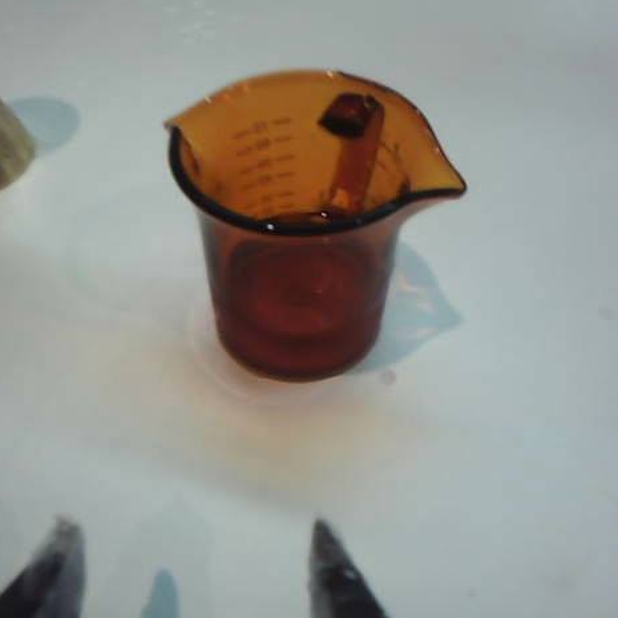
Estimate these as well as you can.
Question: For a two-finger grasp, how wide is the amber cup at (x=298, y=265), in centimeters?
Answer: I'd put it at 5.8 cm.

